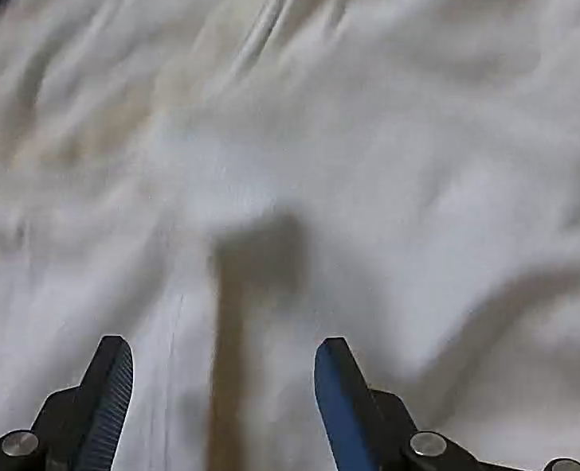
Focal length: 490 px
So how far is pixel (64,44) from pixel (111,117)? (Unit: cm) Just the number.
4.6

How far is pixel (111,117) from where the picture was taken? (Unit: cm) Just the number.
19.2

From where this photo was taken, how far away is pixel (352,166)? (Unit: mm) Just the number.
169

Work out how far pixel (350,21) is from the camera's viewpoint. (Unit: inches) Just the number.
6.6

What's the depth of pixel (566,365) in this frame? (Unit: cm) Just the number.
14.9

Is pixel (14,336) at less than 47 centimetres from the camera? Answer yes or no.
Yes.

